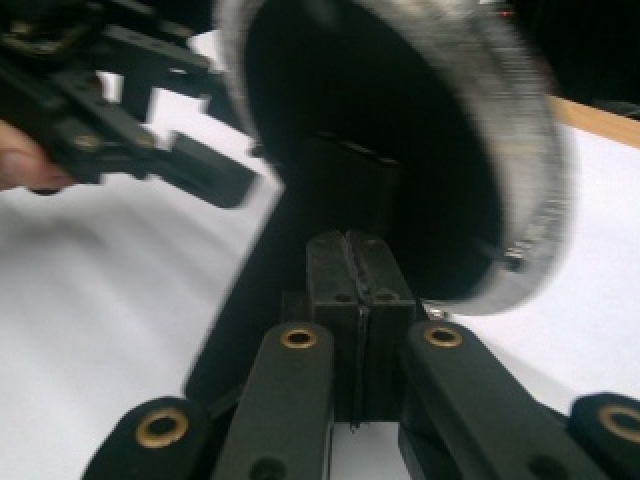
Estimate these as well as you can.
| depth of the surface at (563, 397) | 19.6 cm |
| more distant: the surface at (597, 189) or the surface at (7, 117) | the surface at (597, 189) |
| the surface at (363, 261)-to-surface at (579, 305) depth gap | 14.4 cm |
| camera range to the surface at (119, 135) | 17.2 cm |
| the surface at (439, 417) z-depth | 6.1 cm |
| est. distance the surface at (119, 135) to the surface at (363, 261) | 13.0 cm |
